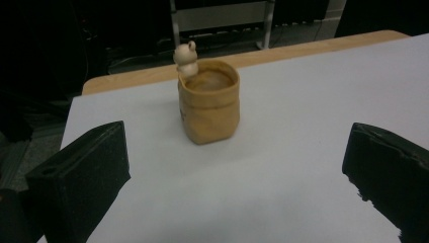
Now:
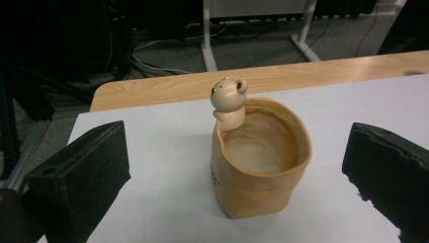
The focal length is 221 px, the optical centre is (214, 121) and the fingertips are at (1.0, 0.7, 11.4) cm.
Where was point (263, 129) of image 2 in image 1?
[214, 84]
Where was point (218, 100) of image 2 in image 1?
[177, 57]
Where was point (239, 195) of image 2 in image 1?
[198, 117]
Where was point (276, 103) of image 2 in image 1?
[219, 61]
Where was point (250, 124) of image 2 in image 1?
[205, 80]
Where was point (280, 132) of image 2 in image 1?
[225, 81]
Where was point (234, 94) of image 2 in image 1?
[187, 52]
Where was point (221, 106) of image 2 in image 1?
[180, 61]
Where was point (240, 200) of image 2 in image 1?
[200, 122]
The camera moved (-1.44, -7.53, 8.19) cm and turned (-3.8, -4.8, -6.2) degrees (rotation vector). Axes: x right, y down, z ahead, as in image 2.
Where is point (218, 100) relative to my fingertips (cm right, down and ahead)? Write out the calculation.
Same point in image 1: (177, 57)
Lens distortion: small
With the camera's turn undone = (177, 57) rotated by (3.8, 4.8, 6.2) degrees = (203, 39)
Shift in y = 39 − 100 = -61 px
Pixels from centre = 39 − 121 = -82 px
Depth = (focal length × move down − pixels from centre × move ahead) ÷ shift = (221 × (-7.53) − (-82) × 8.19) ÷ (-61) = (-1664.13 − (-671.58)) ÷ (-61) = -992.55 ÷ (-61) = 16.3 cm
Right of the camera = (x − centre x) × depth ÷ focal length = (218 − 214) × 16.3 ÷ 221 = 0.3 cm
Down from the camera = (y − centre y) × depth ÷ focal length = (100 − 121) × 16.3 ÷ 221 = -1.5 cm
Offset = (right, down, depth) − fingertips = (0.3, -1.5, 16.3) − (1.0, 0.7, 11.4) = (-0.7, -2.2, 4.9) cm
Would closing now pinch that exact spot? no
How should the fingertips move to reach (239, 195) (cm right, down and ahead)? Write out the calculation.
Same point in image 1: (198, 117)
Lens distortion: small
With the camera's turn undone = (198, 117) rotated by (3.8, 4.8, 6.2) degrees = (218, 102)
Shift in y = 102 − 195 = -93 px
Pixels from centre = 102 − 121 = -19 px
Depth = (focal length × move down − pixels from centre × move ahead) ÷ shift = (221 × (-7.53) − (-19) × 8.19) ÷ (-93) = (-1664.13 − (-155.61)) ÷ (-93) = -1508.52 ÷ (-93) = 16.2 cm
Right of the camera = (x − centre x) × depth ÷ focal length = (239 − 214) × 16.2 ÷ 221 = 1.8 cm
Down from the camera = (y − centre y) × depth ÷ focal length = (195 − 121) × 16.2 ÷ 221 = 5.4 cm
Offset = (right, down, depth) − fingertips = (1.8, 5.4, 16.2) − (1.0, 0.7, 11.4) = (0.8, 4.7, 4.8) cm
Would closing now pinch that exact spot? no
